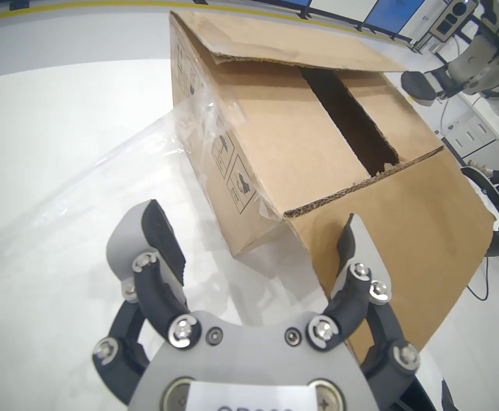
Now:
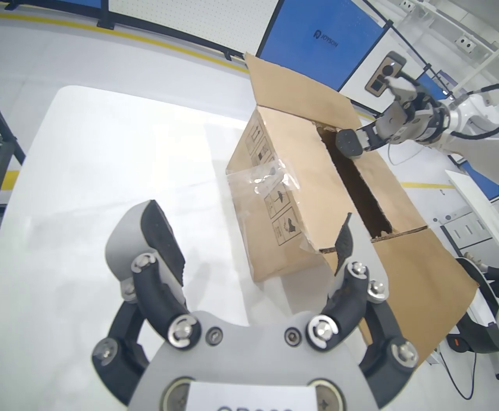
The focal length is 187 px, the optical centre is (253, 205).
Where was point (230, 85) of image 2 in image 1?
hidden
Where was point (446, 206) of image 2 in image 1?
[446, 115]
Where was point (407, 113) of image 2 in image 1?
moved
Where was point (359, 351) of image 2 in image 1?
hidden
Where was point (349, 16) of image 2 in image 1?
out of view
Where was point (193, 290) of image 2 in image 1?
hidden
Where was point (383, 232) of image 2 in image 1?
[386, 165]
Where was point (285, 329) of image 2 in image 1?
on the gripper
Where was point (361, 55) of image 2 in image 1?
out of view
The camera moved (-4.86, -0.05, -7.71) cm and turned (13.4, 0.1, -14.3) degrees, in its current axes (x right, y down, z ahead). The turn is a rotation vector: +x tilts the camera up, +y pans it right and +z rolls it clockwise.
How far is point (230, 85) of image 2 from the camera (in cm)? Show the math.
In image 1: hidden, so can't triangulate
Estimated depth: about 183.8 cm
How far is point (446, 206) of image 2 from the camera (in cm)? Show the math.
In image 1: (446, 115)
Lens distortion: too large to triangulate
Estimated depth: about 285.0 cm
